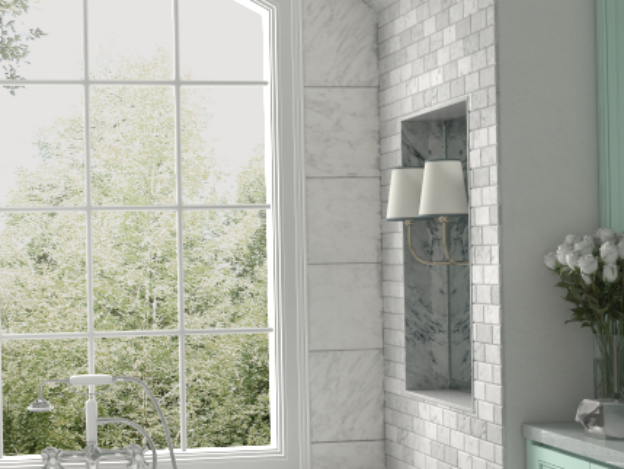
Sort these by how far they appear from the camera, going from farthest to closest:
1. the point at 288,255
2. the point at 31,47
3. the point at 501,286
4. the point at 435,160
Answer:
the point at 31,47, the point at 288,255, the point at 435,160, the point at 501,286

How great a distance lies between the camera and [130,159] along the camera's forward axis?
1038 cm

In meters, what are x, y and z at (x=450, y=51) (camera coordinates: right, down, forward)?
(0.50, -0.66, 4.79)

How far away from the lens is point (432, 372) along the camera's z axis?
17.4ft

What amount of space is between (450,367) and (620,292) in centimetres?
132

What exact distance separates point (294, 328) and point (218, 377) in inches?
204

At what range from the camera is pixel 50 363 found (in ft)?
33.4

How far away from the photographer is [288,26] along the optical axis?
546 centimetres

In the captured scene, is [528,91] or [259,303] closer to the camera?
[528,91]

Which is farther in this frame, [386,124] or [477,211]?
[386,124]

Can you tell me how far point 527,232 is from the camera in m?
4.42

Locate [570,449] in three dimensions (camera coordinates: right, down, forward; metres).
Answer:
(0.79, 0.66, 4.06)

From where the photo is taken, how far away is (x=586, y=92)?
4.49m

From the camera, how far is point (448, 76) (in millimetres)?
4800

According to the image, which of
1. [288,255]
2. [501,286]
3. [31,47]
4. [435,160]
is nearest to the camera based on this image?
[501,286]

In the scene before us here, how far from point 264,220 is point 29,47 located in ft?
7.77

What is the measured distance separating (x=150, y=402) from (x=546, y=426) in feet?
21.1

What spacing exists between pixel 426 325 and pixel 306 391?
1.92 ft

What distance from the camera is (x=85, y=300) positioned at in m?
10.3

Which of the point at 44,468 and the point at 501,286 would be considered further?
the point at 44,468

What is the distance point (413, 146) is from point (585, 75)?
0.98 metres

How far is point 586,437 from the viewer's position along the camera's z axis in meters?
4.06

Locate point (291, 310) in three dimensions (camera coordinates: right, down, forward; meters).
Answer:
(-0.09, 0.32, 5.44)
